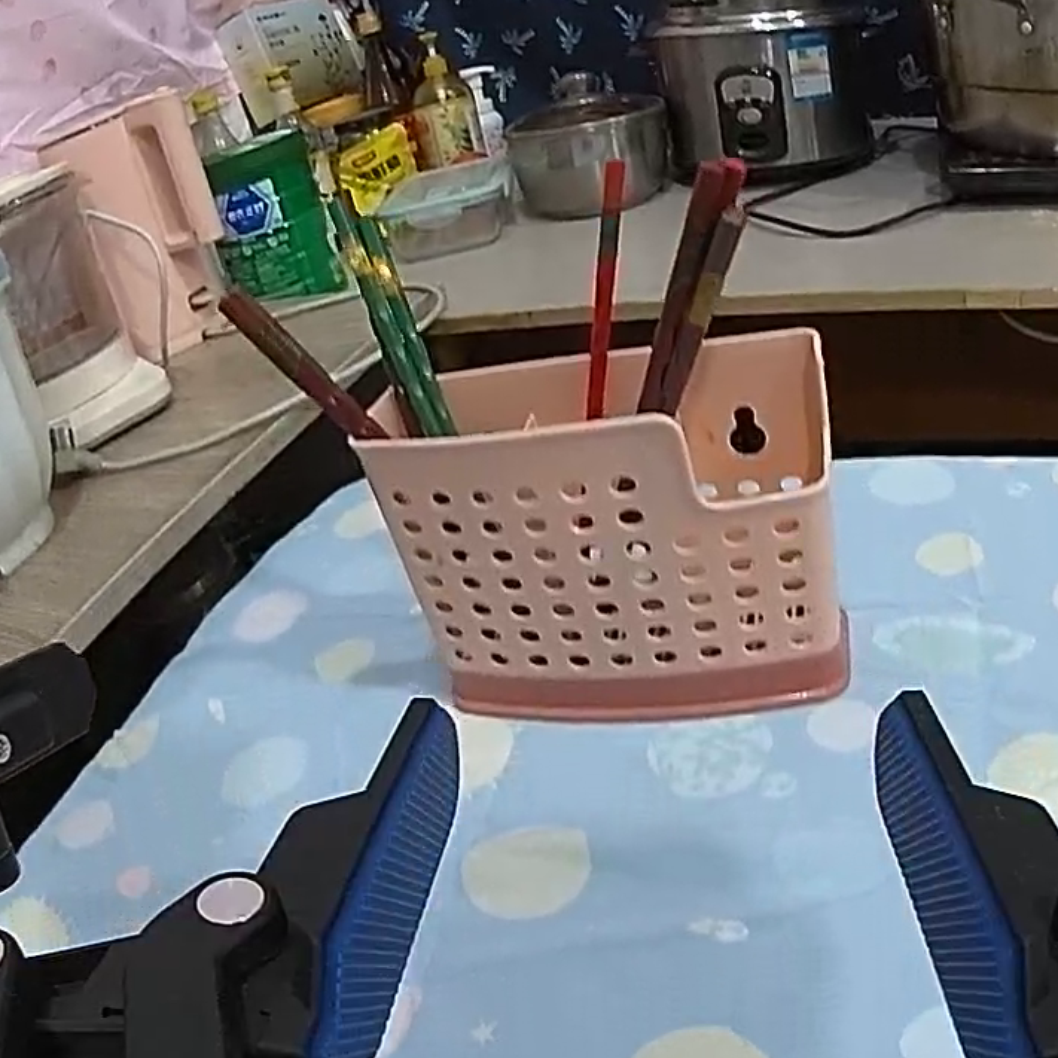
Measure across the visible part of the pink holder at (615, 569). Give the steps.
True size ~ 17.9 cm
Edges: (403, 560), (829, 513)
Apparent size = sqrt((829 - 403)**2 + (560 - 513)**2) = 429 px
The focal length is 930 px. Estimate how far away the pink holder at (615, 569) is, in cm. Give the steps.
Depth = focal length * true size / apparent size = 930 * 17.9 / 429 = 38.8 cm
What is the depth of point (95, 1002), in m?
0.064
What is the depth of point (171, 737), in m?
0.431
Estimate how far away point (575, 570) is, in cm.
36.5
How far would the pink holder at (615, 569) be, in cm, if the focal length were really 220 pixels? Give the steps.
Depth = focal length * true size / apparent size = 220 * 17.9 / 429 = 9.2 cm
